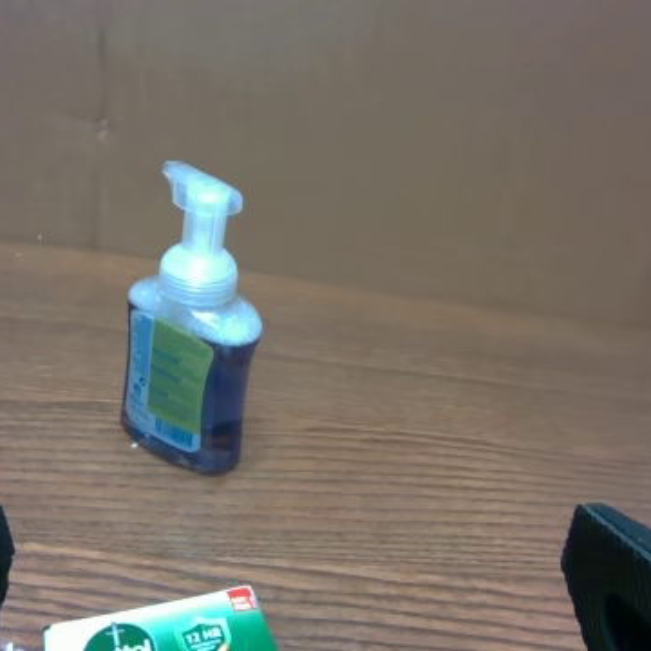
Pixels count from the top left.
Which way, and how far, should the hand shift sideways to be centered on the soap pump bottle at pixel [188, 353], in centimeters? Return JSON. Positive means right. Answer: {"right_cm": -5.0}
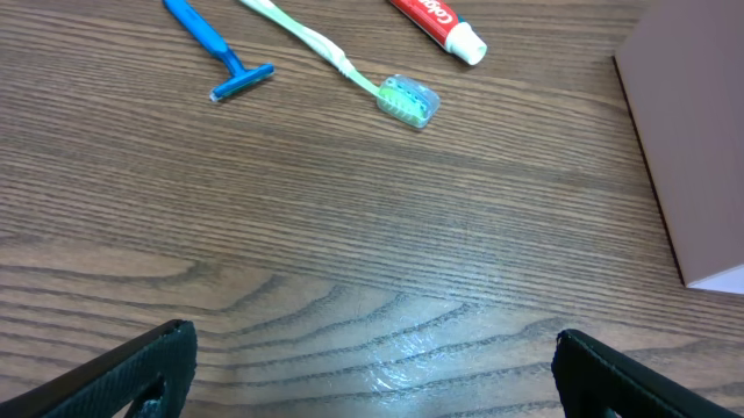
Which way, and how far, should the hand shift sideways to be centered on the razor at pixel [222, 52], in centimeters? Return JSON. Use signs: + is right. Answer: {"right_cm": -9.2}
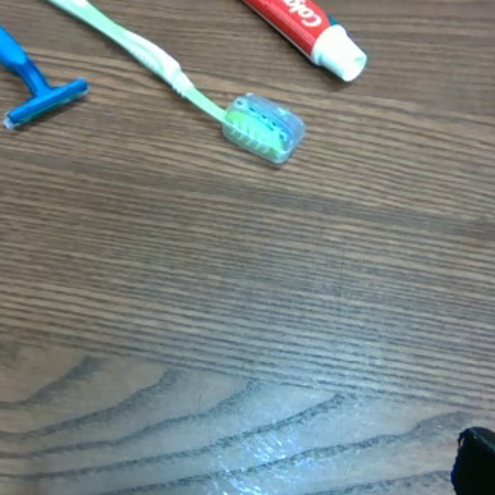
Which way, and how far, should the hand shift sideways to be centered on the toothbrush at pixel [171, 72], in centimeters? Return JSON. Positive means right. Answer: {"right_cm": -2.3}
